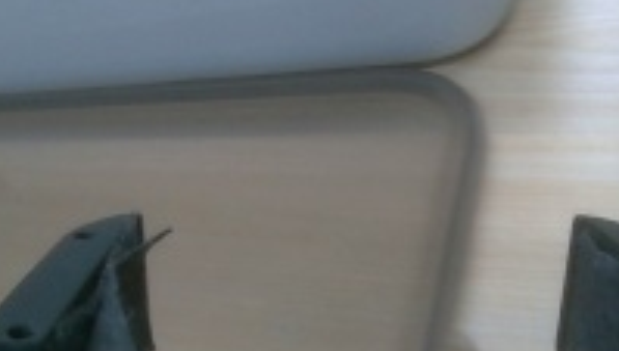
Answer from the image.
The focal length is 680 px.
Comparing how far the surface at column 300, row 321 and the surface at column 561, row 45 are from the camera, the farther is the surface at column 561, row 45.
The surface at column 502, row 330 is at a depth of 167mm.
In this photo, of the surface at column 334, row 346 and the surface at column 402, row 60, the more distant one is the surface at column 402, row 60.
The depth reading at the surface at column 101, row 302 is 81mm.
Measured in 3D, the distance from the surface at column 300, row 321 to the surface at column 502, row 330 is 55mm.
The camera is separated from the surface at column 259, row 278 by 203mm.
